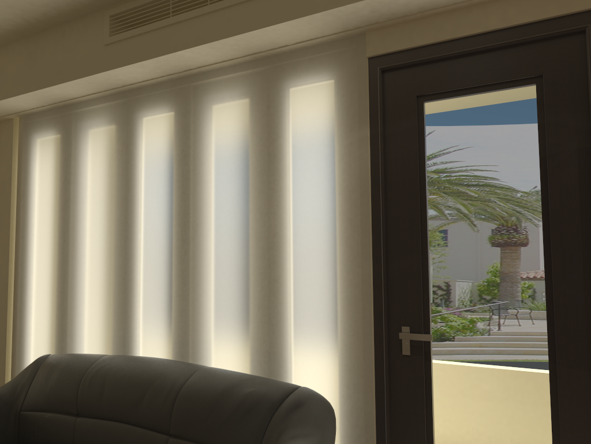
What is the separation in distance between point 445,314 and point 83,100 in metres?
2.81

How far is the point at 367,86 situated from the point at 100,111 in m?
1.95

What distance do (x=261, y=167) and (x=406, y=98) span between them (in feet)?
2.80

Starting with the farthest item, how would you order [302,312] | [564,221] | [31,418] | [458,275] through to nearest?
[31,418] > [302,312] > [458,275] > [564,221]

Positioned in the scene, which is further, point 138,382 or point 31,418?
point 31,418

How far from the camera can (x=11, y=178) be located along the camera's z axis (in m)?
3.99

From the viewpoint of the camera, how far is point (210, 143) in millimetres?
3006

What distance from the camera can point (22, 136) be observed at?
392 cm

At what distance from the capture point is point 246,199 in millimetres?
2855

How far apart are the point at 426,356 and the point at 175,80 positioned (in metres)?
2.17

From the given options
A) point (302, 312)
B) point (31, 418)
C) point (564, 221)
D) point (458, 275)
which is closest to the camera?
point (564, 221)

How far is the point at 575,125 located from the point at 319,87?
121 centimetres

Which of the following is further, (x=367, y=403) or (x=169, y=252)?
(x=169, y=252)

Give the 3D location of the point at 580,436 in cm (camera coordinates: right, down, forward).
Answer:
(113, 85, 203)

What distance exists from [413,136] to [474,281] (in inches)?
28.9

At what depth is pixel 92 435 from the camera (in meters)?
2.70

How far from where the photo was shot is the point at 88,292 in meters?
3.45

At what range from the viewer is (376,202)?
2.49 metres

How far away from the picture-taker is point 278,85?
2.80 metres

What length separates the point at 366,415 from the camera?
2.43 m

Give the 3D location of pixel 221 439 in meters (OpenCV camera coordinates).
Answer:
(-0.34, 0.98, 2.32)

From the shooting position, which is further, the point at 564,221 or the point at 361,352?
the point at 361,352

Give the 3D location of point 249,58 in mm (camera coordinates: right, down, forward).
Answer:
(-258, -919, 2875)
